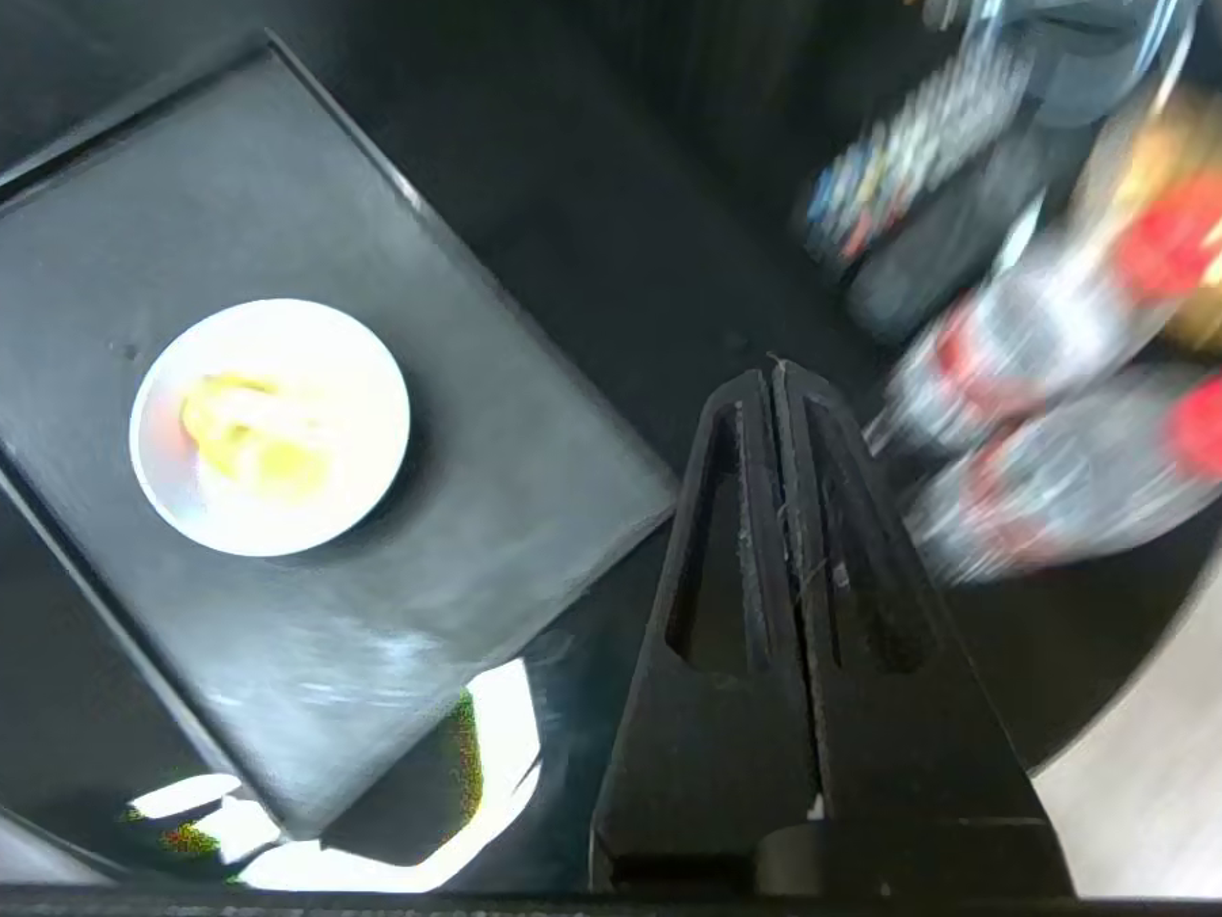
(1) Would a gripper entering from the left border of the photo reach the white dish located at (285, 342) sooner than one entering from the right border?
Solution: Yes
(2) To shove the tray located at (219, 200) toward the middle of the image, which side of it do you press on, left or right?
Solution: Left
